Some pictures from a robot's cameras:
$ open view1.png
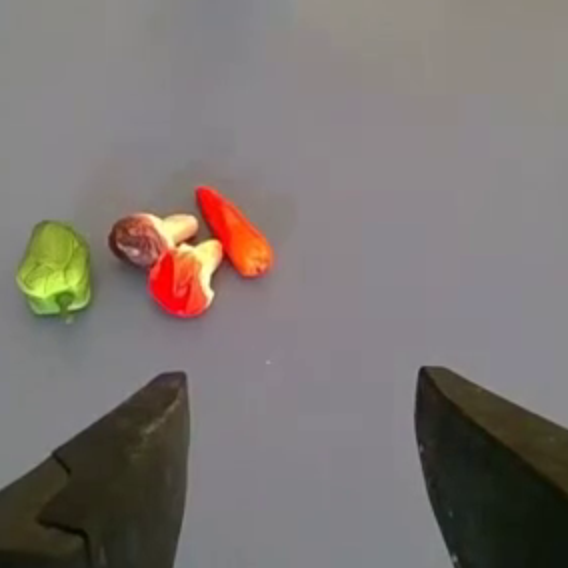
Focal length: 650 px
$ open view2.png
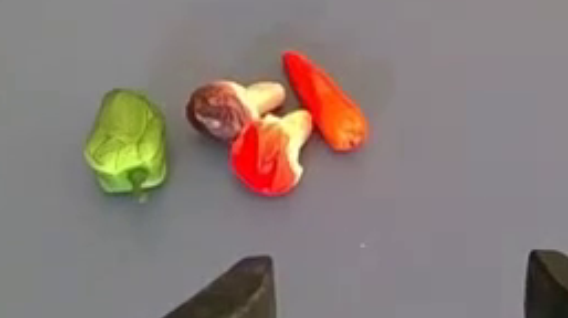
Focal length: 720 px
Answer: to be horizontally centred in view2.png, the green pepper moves right.
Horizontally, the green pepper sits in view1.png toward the left.
